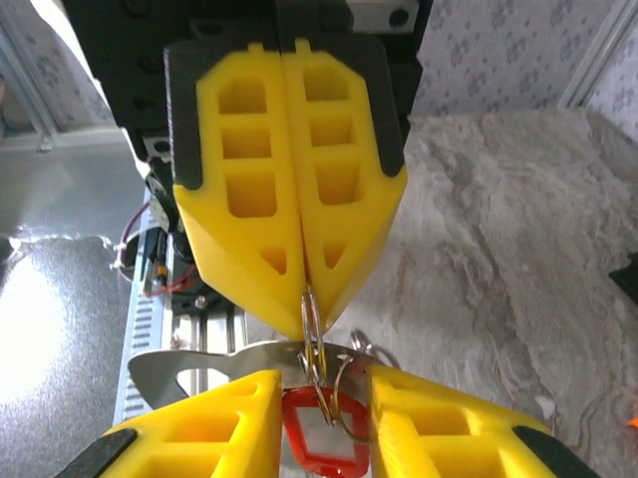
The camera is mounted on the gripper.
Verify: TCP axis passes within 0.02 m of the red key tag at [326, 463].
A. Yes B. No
B
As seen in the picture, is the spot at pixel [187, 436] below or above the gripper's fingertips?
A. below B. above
A
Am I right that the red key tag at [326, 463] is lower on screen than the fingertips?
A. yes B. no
A
